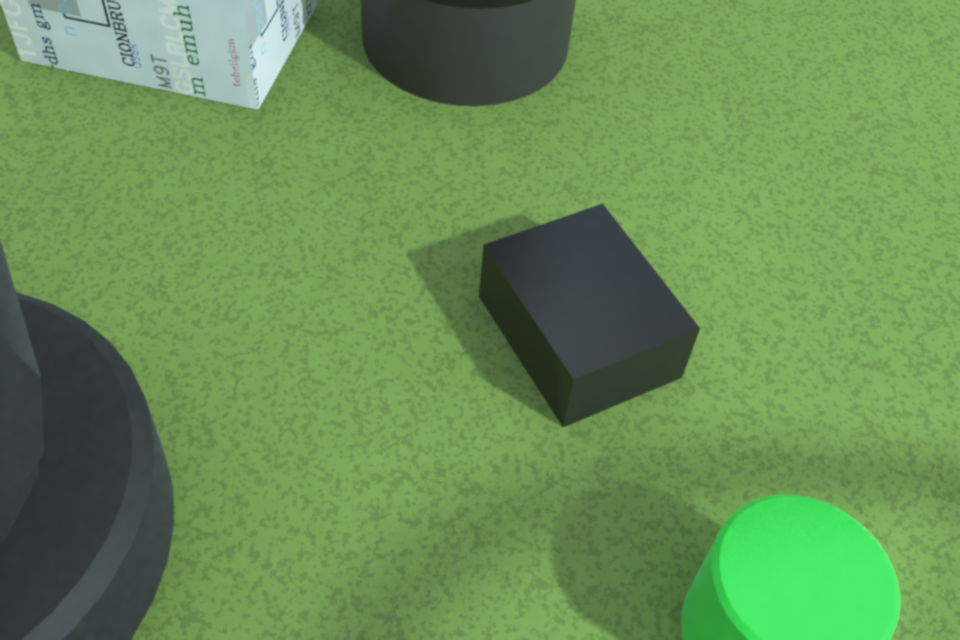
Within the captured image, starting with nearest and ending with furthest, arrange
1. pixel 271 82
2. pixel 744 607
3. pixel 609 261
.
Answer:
pixel 744 607 < pixel 609 261 < pixel 271 82

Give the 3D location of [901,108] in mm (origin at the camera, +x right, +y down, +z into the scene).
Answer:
(151, -76, 377)

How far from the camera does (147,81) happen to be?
357 mm

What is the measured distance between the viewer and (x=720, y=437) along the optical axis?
0.941 ft

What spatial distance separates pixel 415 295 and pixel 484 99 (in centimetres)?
8.8

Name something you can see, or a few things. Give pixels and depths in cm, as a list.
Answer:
- block (585, 313): 28.1 cm

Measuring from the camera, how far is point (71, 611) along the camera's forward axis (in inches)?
8.39

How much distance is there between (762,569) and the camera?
226 millimetres

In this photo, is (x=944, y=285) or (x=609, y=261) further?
(x=944, y=285)

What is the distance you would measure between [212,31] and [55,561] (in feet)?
0.600

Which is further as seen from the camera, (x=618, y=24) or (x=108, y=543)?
(x=618, y=24)

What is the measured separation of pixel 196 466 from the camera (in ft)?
0.892

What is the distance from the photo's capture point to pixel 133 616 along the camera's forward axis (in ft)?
0.776

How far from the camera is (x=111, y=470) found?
0.231 m

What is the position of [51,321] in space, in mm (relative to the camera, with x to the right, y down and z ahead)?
(-104, 0, 254)

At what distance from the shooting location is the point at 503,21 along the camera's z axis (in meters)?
0.338

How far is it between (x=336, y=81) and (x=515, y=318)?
5.05 inches

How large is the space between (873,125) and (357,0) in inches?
7.63
